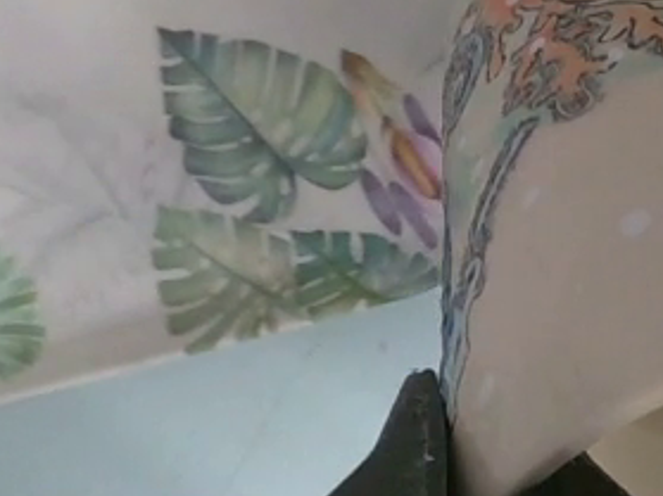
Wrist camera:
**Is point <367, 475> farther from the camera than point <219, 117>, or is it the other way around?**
point <219, 117>

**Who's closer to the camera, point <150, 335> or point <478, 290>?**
point <478, 290>

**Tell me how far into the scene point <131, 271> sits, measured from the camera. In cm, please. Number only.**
31.7

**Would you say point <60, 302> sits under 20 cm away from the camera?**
nope

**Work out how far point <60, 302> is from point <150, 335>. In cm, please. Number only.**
3.3

